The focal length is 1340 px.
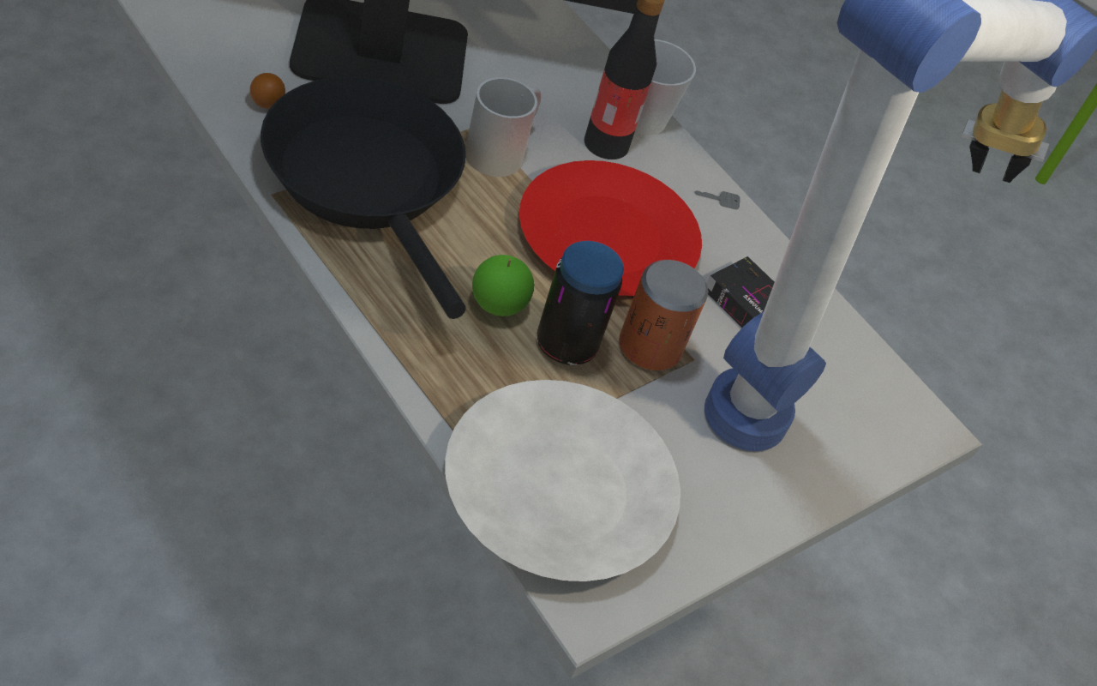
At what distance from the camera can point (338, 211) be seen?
1.490 meters

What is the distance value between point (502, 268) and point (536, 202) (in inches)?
6.93

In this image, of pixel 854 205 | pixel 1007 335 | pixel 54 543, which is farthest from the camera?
pixel 1007 335

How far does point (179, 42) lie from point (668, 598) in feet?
3.077

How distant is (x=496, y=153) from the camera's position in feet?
5.297

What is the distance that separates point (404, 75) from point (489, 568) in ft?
2.794

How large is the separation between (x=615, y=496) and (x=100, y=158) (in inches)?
63.82

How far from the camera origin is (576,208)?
5.345 feet

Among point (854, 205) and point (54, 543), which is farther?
point (54, 543)

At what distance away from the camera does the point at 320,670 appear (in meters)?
2.007

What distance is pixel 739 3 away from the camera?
132.59 inches

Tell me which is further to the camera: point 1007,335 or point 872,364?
point 1007,335

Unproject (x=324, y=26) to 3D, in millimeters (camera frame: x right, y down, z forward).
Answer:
(-293, -415, 1749)

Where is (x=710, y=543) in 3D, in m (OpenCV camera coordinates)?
(0.165, 0.204, 1.361)

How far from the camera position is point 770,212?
2881 millimetres

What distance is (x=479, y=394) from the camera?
1421 millimetres

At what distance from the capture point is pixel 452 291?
141.0cm
